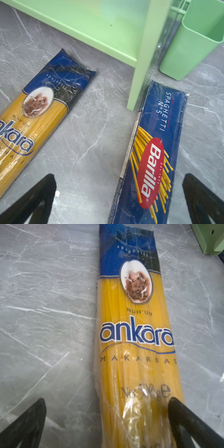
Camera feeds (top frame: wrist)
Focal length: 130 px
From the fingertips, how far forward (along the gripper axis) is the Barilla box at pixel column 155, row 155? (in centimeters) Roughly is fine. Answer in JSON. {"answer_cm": 7}
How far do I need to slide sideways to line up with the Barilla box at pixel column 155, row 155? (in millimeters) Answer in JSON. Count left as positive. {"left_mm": -50}
